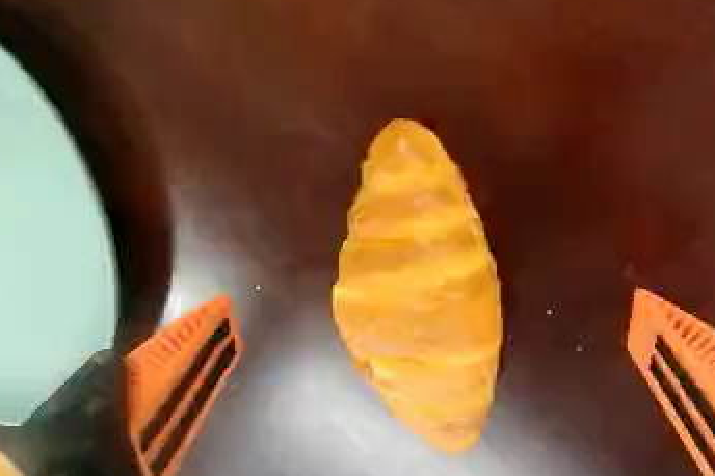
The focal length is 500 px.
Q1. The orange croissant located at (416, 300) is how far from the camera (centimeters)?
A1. Approximately 17.5 cm.

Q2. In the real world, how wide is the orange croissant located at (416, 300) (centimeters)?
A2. Approximately 6.1 cm.

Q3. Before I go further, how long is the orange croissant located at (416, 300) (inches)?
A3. Approximately 4.8 in.

